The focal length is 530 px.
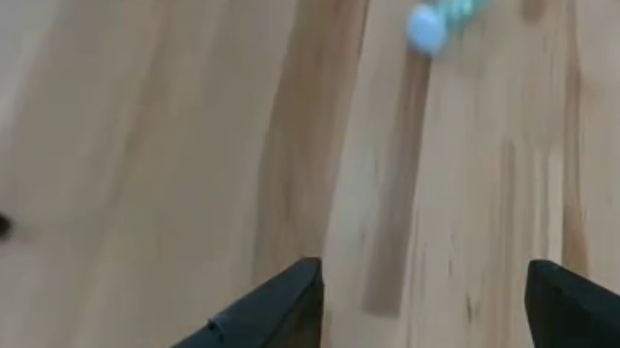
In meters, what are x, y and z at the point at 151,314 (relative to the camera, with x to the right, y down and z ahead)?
(-0.074, 0.067, 0.260)

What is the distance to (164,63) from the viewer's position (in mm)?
312

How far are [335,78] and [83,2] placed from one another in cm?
15.1

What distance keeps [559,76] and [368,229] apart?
6.36 inches

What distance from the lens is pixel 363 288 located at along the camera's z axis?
0.873 ft

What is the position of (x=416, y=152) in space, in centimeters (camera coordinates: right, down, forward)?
(6.2, -1.2, 29.5)

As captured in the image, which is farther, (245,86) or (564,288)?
(245,86)

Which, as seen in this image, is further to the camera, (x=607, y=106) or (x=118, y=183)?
(x=607, y=106)

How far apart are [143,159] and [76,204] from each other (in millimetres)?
38

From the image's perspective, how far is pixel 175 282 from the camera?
0.266 m

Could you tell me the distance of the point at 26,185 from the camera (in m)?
0.283

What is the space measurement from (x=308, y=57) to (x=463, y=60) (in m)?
0.096

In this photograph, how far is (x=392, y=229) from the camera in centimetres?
27.8

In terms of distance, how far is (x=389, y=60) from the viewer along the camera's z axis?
317 millimetres

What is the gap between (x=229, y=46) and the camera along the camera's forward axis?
12.49 inches

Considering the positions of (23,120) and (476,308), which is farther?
(23,120)

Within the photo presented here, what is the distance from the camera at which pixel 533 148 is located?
298 millimetres

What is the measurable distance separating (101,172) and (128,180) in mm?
14

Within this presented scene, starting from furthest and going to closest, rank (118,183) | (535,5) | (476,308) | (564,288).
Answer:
(535,5) > (118,183) > (476,308) > (564,288)

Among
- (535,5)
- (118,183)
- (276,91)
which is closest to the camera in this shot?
(118,183)

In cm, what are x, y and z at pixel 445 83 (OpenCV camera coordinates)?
(8.3, -5.5, 31.3)

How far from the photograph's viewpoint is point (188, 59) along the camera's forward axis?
31.3 centimetres

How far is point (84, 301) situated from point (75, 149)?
80 millimetres
